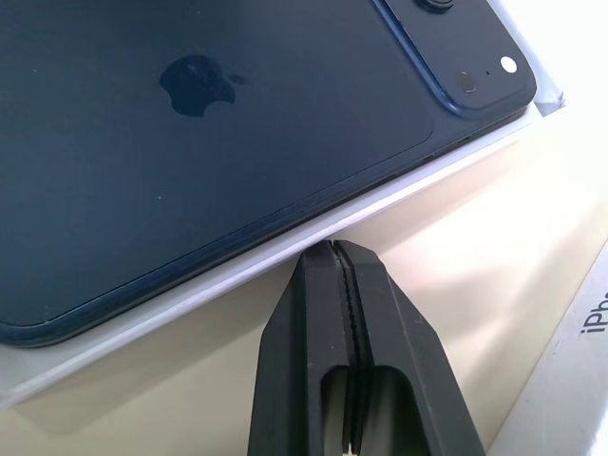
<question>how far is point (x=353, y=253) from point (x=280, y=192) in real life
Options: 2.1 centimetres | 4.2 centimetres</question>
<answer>2.1 centimetres</answer>
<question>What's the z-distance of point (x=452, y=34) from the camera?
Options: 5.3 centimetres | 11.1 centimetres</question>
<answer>11.1 centimetres</answer>
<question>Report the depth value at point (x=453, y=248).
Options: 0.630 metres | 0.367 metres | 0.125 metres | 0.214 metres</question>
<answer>0.125 metres</answer>
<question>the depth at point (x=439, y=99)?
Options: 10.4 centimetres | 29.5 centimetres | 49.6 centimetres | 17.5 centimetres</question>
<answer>10.4 centimetres</answer>
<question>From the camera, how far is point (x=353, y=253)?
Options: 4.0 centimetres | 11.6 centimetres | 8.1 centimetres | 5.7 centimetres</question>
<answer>8.1 centimetres</answer>
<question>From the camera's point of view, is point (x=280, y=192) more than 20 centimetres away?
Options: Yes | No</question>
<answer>No</answer>
